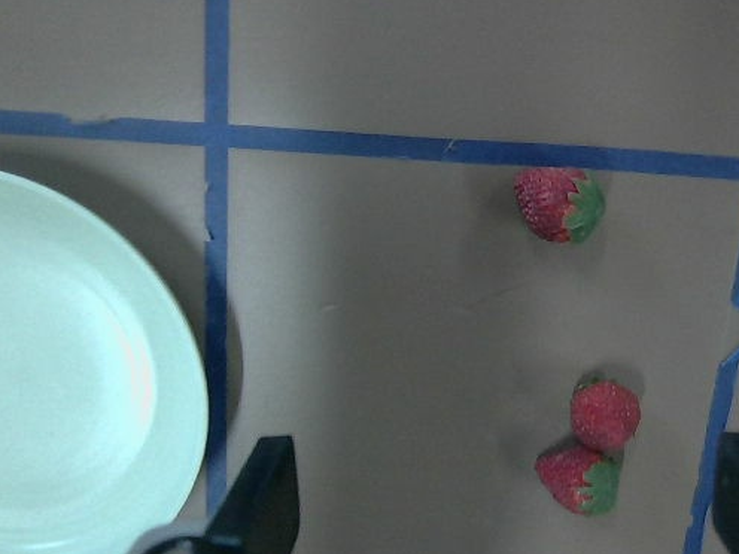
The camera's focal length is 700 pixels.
[request] What's the along-axis gap between the gripper tips and the red strawberry near x=562, y=203?
[A] 2.4 inches
[B] 5.0 inches
[reply] [B]
[request] Compared with the jaws, is the red strawberry near x=562, y=203 on the left or the right?
[A] left
[B] right
[reply] [B]
